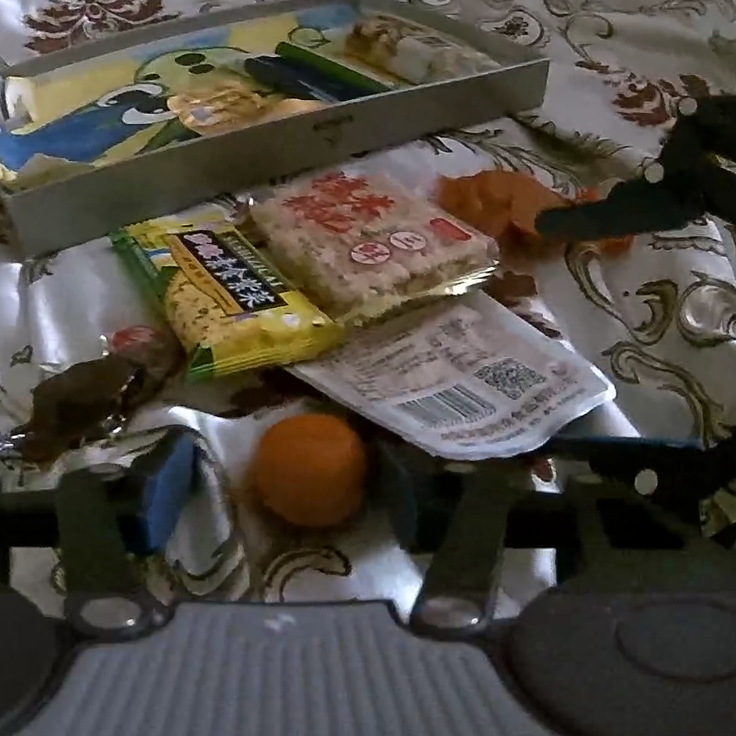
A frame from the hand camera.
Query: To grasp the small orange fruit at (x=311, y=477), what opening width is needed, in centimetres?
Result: The small orange fruit at (x=311, y=477): about 3.2 cm.
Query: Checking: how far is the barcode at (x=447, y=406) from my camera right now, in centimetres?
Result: It's roughly 18.5 cm from the lens.
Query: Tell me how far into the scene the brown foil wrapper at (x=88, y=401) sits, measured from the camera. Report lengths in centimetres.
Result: I'd say 17.8 cm.
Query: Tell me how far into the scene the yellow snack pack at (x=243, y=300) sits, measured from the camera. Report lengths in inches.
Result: 8.1 in, roughly.
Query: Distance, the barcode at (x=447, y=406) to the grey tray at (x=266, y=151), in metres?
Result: 0.162 m or so.
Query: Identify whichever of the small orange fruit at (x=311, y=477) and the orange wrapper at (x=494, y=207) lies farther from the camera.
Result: I think the orange wrapper.
